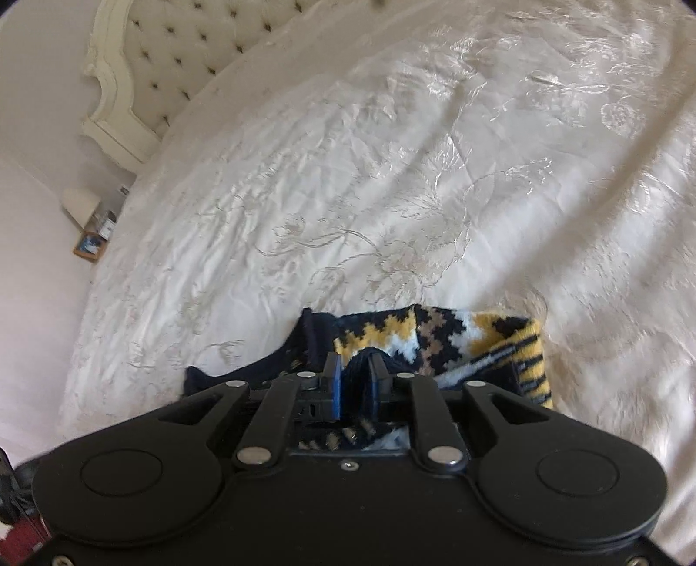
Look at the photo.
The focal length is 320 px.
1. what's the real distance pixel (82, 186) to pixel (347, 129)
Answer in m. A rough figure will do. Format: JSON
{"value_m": 1.82}
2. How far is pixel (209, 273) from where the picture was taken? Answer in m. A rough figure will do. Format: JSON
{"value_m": 0.42}
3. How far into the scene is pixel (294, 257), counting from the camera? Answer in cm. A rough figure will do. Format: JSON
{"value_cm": 32}
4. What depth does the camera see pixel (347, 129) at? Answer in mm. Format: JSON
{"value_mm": 411}
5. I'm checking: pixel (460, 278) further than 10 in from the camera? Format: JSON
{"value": false}
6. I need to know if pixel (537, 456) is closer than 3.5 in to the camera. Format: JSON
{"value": true}
